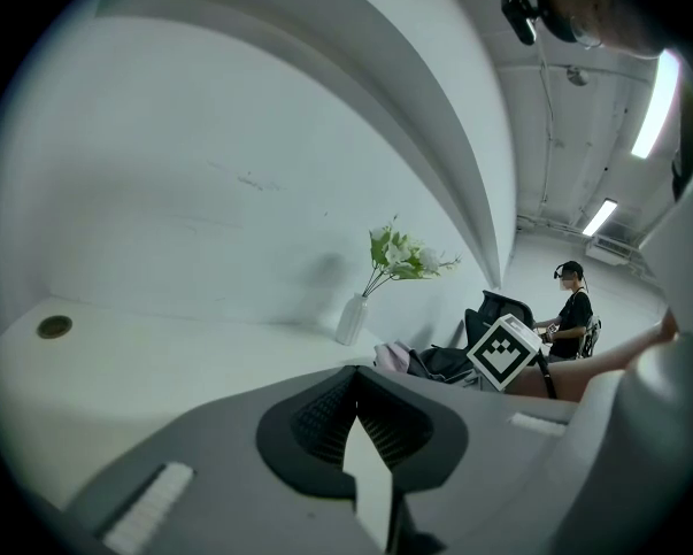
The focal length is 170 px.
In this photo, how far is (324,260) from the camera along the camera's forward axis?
425 mm

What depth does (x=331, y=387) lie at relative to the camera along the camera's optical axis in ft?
0.259

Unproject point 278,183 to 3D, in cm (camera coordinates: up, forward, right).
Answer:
(18.6, 30.8, -13.4)

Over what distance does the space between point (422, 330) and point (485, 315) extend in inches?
14.23

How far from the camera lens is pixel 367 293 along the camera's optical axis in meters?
0.398

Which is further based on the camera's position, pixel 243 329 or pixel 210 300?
pixel 243 329

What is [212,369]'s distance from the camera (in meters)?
0.194

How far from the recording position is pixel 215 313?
30.0 cm

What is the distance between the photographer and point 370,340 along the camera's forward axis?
46.5 centimetres

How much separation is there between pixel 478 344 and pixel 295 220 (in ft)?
1.269

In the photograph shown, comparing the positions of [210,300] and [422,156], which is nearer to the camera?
[210,300]

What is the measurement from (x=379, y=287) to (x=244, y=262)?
1.368 ft

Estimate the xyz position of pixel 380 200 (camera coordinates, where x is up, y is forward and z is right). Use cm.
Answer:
(22.5, 47.5, 9.9)

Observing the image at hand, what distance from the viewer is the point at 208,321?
29.3cm

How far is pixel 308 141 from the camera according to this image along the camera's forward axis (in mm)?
310

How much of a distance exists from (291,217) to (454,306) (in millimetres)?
1376

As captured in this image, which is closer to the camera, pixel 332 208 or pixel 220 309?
pixel 220 309

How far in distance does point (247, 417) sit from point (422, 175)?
28.85 inches

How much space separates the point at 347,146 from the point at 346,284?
36.0cm

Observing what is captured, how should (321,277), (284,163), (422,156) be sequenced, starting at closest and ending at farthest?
(284,163) < (321,277) < (422,156)

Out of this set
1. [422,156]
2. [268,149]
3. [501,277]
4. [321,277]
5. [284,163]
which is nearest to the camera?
[268,149]

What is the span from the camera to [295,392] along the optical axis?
2.86 inches

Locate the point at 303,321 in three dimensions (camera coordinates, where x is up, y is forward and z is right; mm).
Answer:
(-113, 437, -111)
